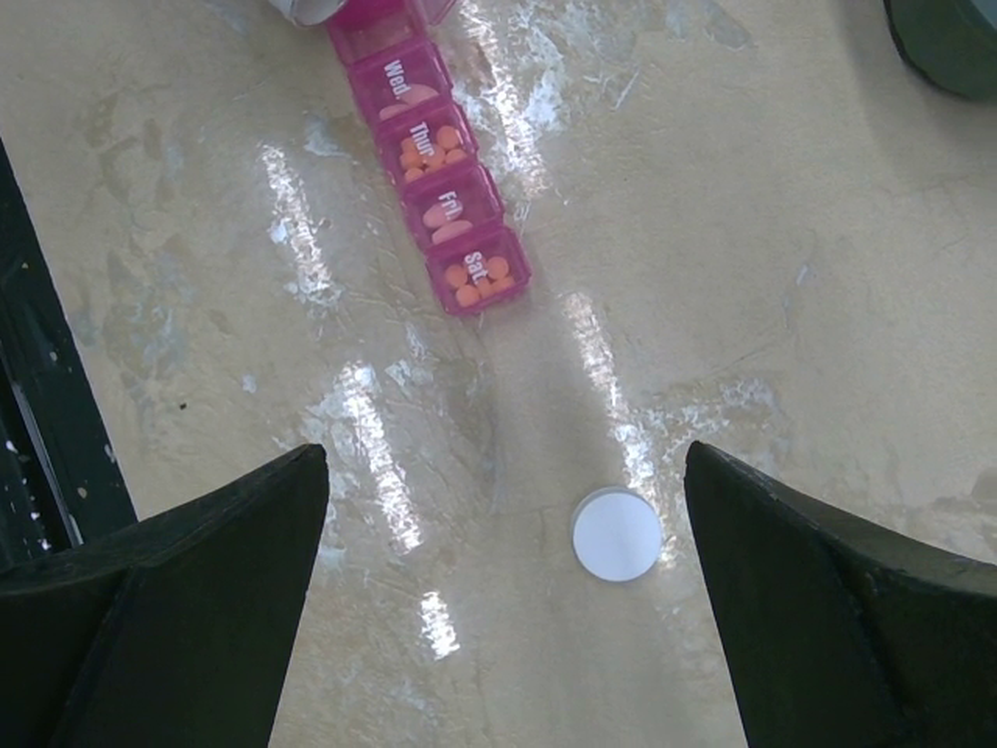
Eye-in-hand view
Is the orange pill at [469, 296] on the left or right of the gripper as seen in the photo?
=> left
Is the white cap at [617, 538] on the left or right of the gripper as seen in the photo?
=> right
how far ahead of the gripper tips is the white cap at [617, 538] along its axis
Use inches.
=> 1.4in
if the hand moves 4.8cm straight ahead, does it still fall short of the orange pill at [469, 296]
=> yes
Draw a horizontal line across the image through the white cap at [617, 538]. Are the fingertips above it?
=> yes
